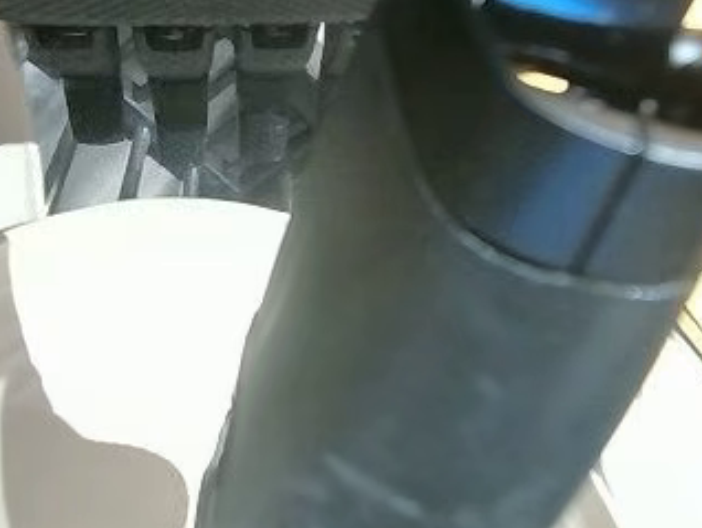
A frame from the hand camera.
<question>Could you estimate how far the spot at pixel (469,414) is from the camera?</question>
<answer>Approx. 2.4 inches</answer>
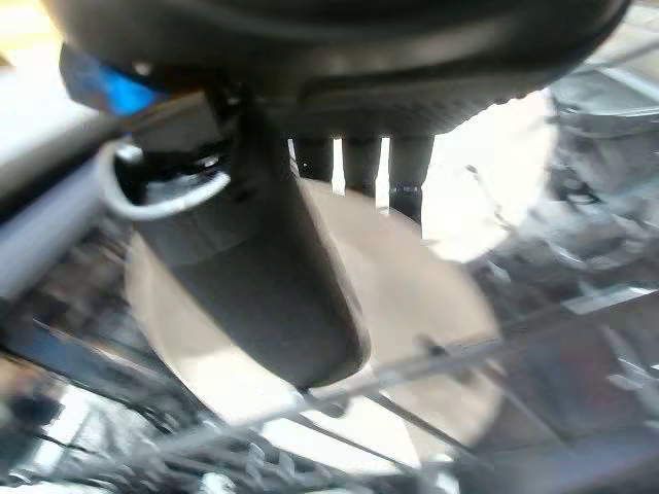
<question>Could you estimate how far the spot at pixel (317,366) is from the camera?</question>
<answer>Approx. 3.7 inches</answer>
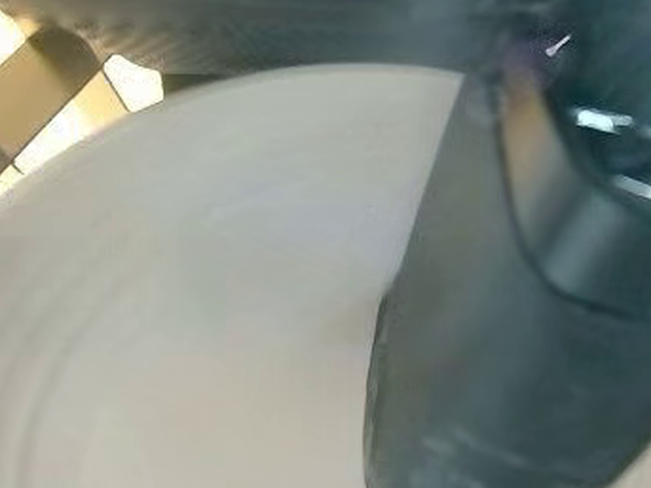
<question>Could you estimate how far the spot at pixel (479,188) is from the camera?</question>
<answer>Approx. 2.3 inches</answer>
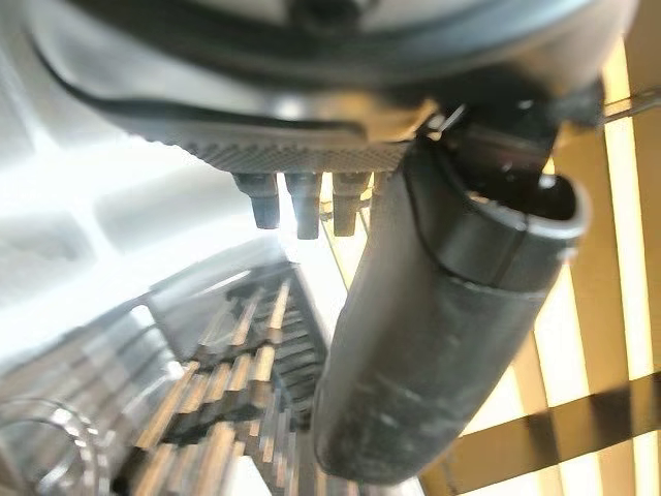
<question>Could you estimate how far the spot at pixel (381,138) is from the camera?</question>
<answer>Approx. 2.4 inches</answer>
